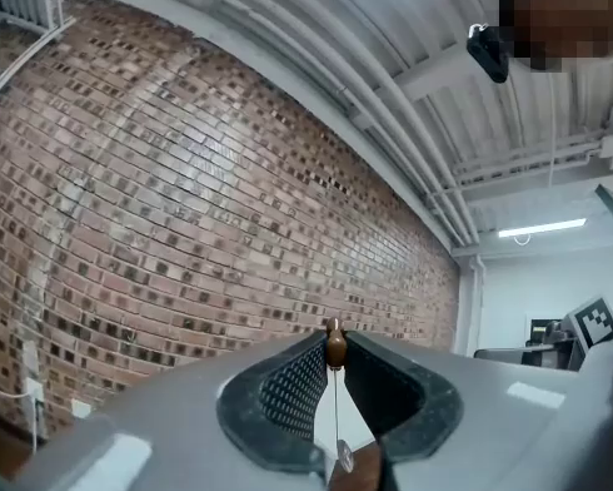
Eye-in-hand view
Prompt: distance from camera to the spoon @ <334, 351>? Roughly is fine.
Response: Roughly 10 cm.

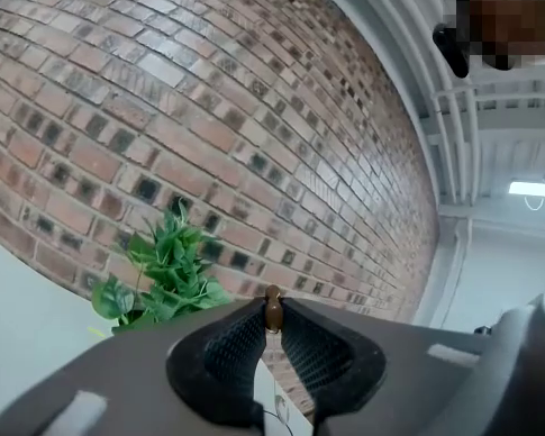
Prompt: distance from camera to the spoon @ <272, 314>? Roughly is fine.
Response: Roughly 10 cm.

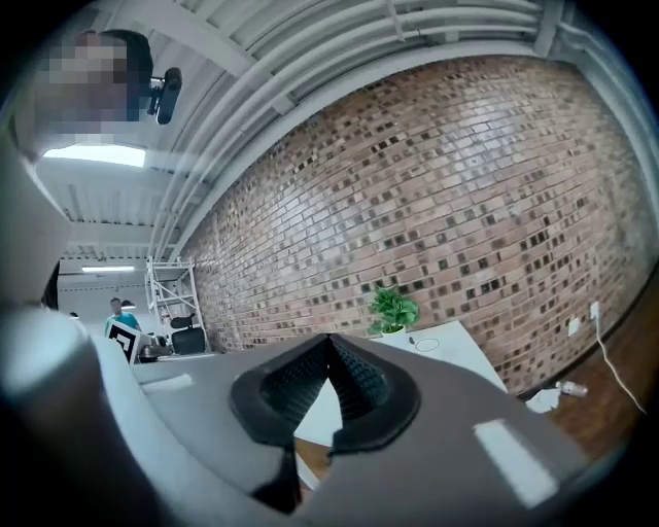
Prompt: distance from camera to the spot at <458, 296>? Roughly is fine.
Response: Roughly 62 cm.

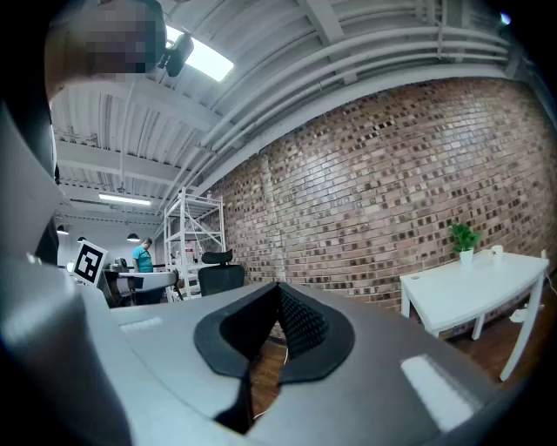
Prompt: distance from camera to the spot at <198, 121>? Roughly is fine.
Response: Roughly 122 cm.

